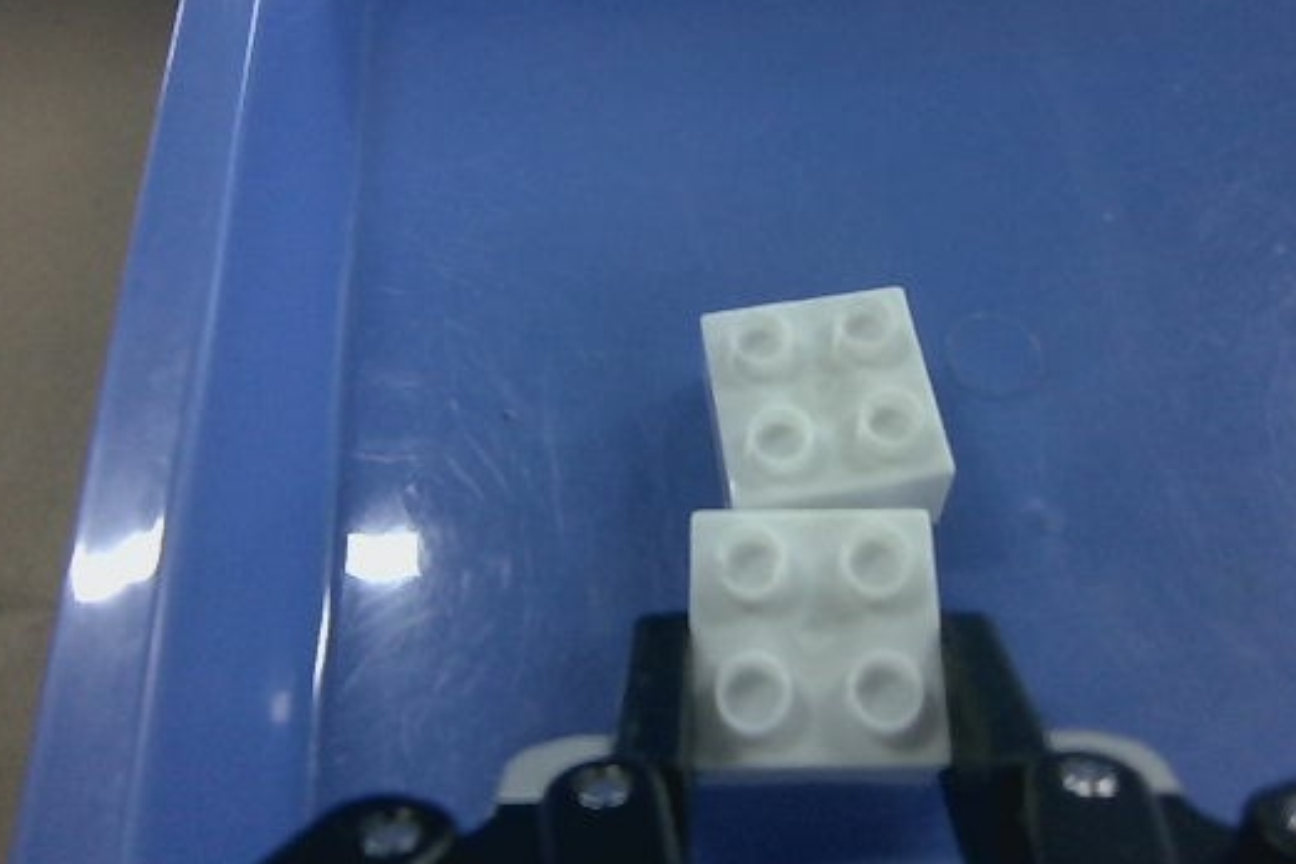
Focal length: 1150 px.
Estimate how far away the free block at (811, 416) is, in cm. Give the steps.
Physical span ≈ 3.2 cm
Edges: (718, 430), (934, 399)
Apparent span = sqrt((934 - 718)^2 + (430 - 399)^2) = 218 px
Depth = focal length * physical span / apparent span = 1150 * 3.2 / 218 = 16.9 cm
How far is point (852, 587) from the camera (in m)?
0.146
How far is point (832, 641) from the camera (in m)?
0.144
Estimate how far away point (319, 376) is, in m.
0.192
